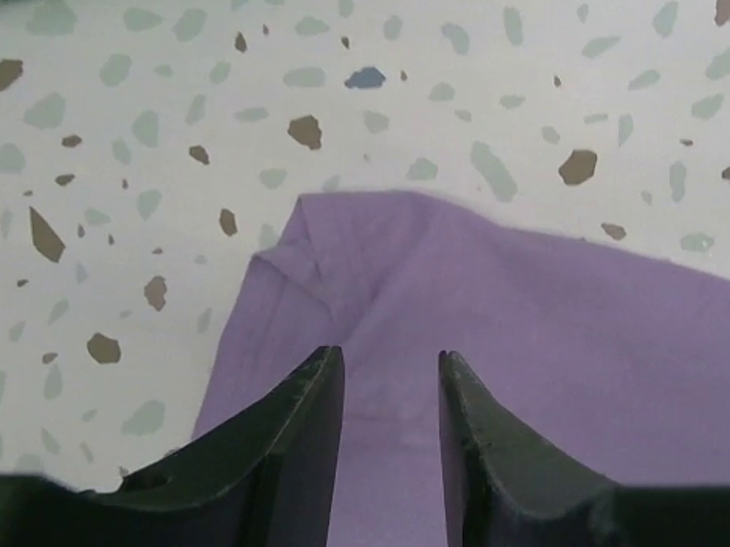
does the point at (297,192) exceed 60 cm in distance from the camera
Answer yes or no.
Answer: No.
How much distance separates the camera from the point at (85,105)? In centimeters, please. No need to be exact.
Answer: Approximately 32 cm.
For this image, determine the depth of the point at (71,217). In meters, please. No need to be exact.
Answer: Approximately 0.32 m.
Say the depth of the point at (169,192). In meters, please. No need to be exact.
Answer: Approximately 0.31 m.
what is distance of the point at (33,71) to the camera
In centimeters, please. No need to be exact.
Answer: Approximately 33 cm.
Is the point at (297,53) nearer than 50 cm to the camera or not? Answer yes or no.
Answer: Yes.
